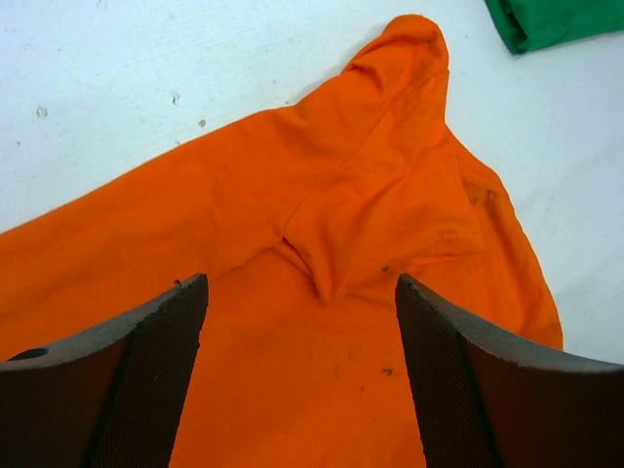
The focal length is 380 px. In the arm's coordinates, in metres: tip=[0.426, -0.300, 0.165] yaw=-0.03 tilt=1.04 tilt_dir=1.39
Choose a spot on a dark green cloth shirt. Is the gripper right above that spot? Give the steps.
Dark green cloth shirt: pixel (529, 24)
Where the gripper would land: (255, 302)
Gap right in the picture: about 0.250 m
Gap up in the picture: about 0.266 m
Picture right, in the arm's axes = (cos(yaw), sin(yaw)) = (cos(-0.03), sin(-0.03)) = (1.000, -0.030)
Picture up, in the arm's axes = (-sin(yaw), cos(yaw)) = (0.030, 1.000)
Move = gap right * picture right + gap up * picture up = 0.250 * (1.000, -0.030) + 0.266 * (0.030, 1.000) = (0.258, 0.259) m
Goal = tip + move = (0.426, -0.300) + (0.258, 0.259) = (0.684, -0.041) m
Length of the move = sqrt(0.258^2 + 0.259^2) = 0.366 m
Lined up (within 0.02 m)? 0.366 >= 0.02, so no
